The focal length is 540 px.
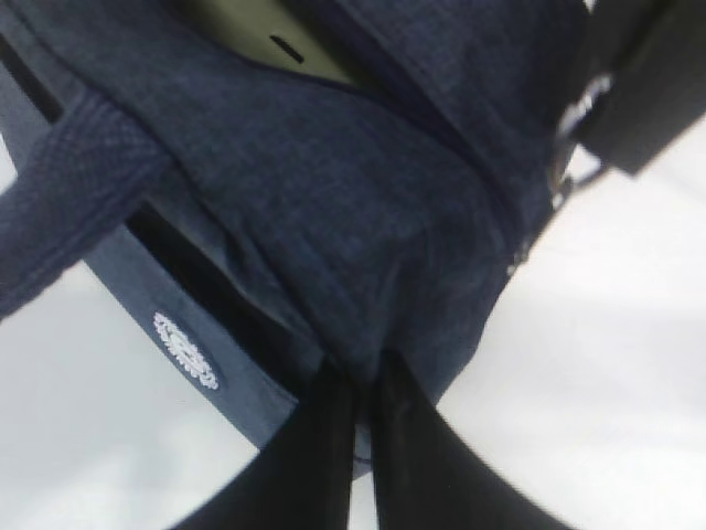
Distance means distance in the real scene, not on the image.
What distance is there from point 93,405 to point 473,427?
0.512 ft

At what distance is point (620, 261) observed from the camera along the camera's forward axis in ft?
0.900

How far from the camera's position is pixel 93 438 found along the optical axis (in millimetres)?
215

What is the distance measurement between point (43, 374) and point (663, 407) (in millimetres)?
265

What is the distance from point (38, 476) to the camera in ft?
0.679

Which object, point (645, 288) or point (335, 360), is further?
point (645, 288)

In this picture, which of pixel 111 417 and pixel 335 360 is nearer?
pixel 335 360

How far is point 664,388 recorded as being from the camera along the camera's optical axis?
0.806 ft

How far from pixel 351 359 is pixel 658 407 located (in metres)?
0.196

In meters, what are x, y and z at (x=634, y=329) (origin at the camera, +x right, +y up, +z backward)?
(0.132, -0.039, -0.257)

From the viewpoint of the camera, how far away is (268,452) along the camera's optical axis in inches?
3.10

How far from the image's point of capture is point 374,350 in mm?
113

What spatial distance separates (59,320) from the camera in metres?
0.236

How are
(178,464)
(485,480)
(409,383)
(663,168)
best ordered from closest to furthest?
(485,480), (409,383), (178,464), (663,168)

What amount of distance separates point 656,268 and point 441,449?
0.788 feet

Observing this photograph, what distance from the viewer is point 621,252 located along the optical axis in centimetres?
27.7

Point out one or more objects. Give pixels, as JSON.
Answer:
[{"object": "lunch box", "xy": [266, 38]}]

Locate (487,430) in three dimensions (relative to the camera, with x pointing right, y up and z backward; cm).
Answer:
(5.6, -7.7, -22.9)
